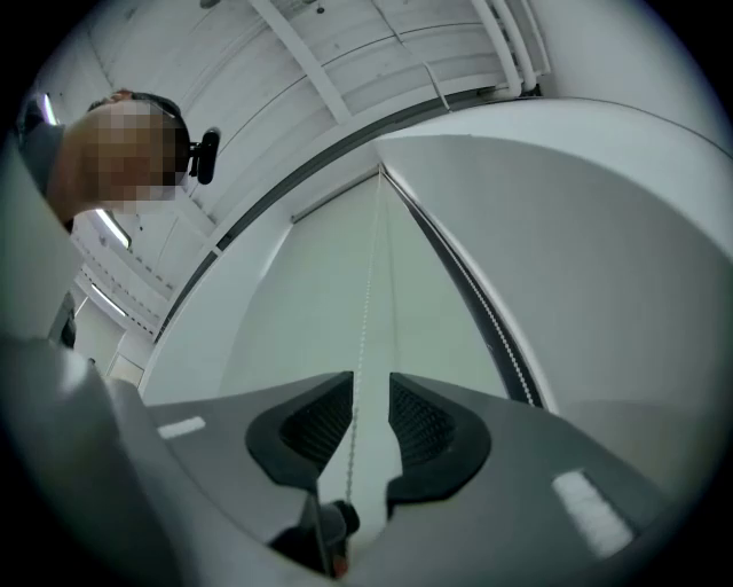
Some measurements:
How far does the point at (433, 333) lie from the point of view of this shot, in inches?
Close to 10.4 in.

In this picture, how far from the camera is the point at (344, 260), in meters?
Depth: 0.511 m.

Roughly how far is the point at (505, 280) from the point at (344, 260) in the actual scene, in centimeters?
Somewhere around 42.7 cm.

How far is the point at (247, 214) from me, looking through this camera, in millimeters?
Depth: 1197 mm.

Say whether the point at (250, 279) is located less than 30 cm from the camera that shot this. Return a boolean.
false

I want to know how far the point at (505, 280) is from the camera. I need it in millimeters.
Estimated at 160 mm.

